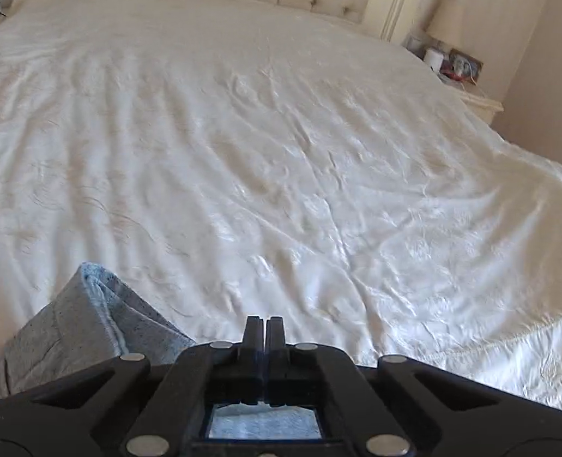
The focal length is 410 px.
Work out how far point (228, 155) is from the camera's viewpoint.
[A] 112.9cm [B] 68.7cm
B
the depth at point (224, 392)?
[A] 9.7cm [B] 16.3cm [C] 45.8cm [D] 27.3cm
A
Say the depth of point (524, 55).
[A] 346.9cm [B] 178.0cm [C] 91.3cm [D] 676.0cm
B
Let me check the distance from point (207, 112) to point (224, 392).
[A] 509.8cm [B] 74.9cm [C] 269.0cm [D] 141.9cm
B
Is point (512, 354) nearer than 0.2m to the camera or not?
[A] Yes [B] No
B
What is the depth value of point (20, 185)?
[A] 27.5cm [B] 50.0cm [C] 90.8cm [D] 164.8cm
B
